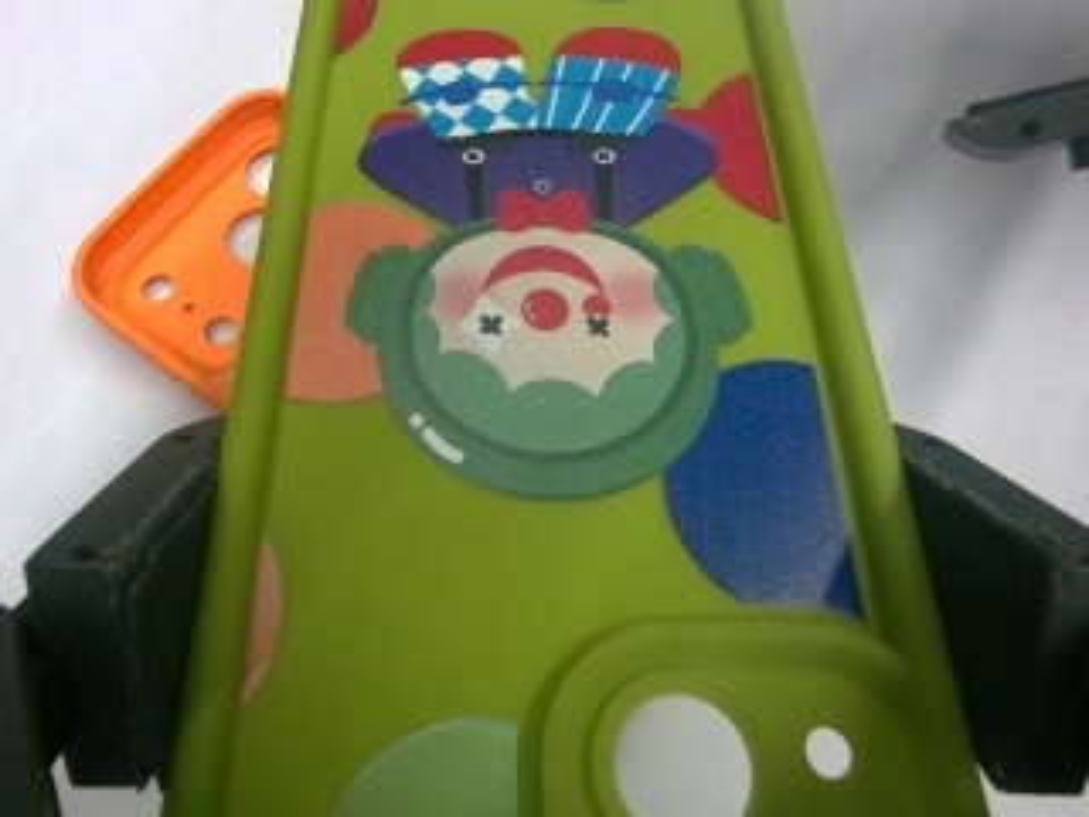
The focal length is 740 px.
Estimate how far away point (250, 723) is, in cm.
6.8
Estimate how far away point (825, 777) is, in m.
0.064
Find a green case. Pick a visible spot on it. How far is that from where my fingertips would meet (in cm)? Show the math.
Where the fingertips would meet: at (539, 458), depth ≈ 11.4 cm
Green case: at (570, 600), depth ≈ 7.1 cm
Forward = object depth - fingertip depth = 7.1 - 11.4 = -4.3 cm
Right of the fingertips ≈ -0.1 cm
Down from the fingertips ≈ 1.1 cm
Distance = √(forward² + right² + down²) = √((-4.3)² + (-0.1)² + 1.1²) = 4.4 cm
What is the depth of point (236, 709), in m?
0.069
